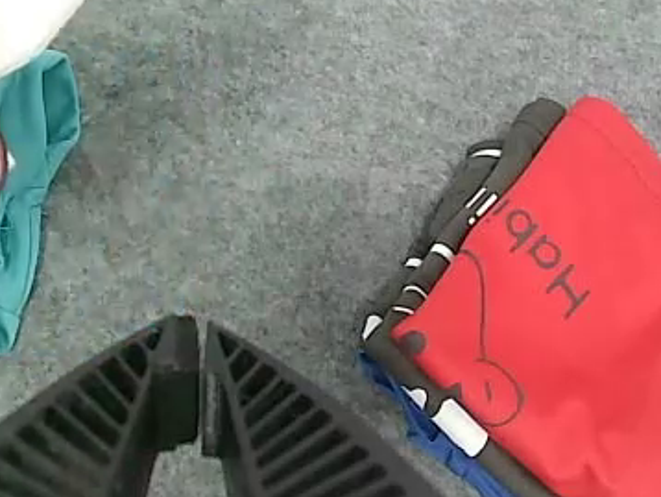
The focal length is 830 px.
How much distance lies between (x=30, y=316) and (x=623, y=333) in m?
0.238

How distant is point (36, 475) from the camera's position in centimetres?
9.5

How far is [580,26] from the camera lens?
0.477m

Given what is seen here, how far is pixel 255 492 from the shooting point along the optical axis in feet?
0.318

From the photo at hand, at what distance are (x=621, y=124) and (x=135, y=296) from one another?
0.763ft

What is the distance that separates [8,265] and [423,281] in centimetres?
16.3

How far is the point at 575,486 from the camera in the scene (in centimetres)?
31.6

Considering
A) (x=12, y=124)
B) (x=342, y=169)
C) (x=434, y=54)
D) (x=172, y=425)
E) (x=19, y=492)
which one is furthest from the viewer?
(x=434, y=54)

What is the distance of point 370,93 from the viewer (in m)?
0.406

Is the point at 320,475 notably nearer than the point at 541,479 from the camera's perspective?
Yes

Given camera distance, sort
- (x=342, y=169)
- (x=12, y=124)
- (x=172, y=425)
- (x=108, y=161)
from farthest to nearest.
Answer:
1. (x=342, y=169)
2. (x=108, y=161)
3. (x=12, y=124)
4. (x=172, y=425)

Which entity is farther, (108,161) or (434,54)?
(434,54)

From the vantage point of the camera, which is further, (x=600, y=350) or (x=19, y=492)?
(x=600, y=350)

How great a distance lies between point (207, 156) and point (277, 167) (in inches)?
1.29

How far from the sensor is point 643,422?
1.092ft

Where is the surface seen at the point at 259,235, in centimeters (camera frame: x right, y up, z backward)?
(-3.1, 0.6, -35.9)

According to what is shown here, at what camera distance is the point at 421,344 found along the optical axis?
0.319 metres

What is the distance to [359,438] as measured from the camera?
0.344ft

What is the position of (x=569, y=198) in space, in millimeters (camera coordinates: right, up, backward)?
(102, 22, -369)

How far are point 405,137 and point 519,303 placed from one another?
105 millimetres

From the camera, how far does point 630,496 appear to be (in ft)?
1.034

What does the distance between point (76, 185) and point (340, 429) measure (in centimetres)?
25.6

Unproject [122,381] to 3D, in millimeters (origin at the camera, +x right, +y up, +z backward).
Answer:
(-30, -19, -119)
